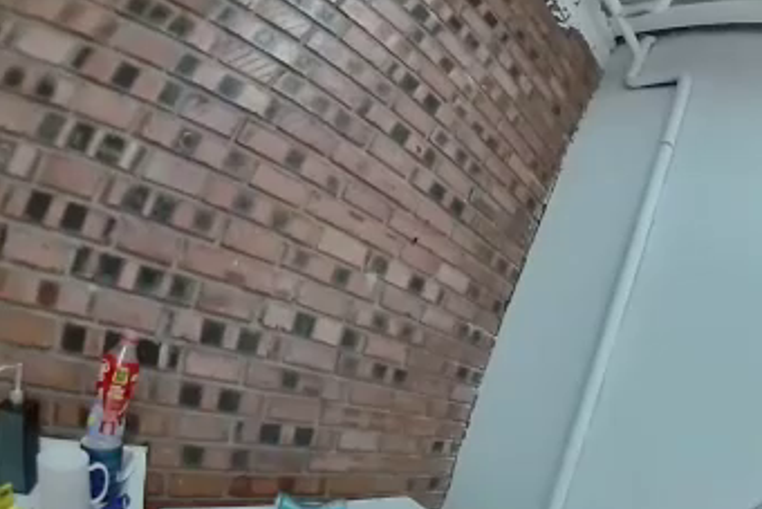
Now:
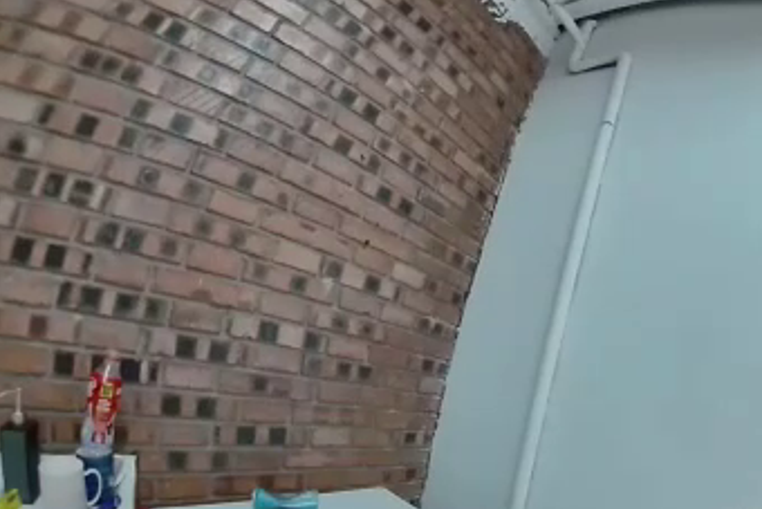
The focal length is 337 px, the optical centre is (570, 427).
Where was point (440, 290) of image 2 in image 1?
[482, 296]
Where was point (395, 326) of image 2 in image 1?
[435, 330]
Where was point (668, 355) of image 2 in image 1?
[720, 387]
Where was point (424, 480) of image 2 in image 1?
[447, 490]
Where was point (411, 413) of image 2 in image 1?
[441, 421]
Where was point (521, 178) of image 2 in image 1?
[571, 189]
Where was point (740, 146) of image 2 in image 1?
out of view
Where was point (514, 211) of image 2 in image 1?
[563, 223]
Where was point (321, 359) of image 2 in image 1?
[357, 359]
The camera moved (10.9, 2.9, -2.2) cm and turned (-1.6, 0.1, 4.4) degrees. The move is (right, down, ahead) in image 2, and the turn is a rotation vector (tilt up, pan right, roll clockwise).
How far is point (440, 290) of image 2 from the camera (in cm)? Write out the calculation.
Match in image 1: (482, 296)
Lens distortion: too large to triangulate
Depth by eye ≈ 99.2 cm
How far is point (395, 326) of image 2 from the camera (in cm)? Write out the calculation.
Match in image 1: (435, 330)
Lens distortion: too large to triangulate
Depth by eye ≈ 89.6 cm
